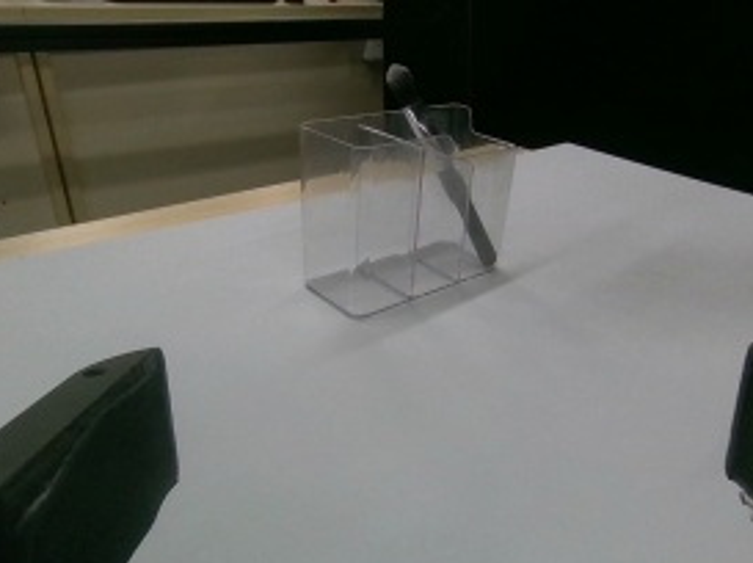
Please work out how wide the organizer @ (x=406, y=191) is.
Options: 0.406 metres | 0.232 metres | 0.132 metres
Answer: 0.132 metres
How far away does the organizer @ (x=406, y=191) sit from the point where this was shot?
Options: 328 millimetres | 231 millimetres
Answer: 328 millimetres
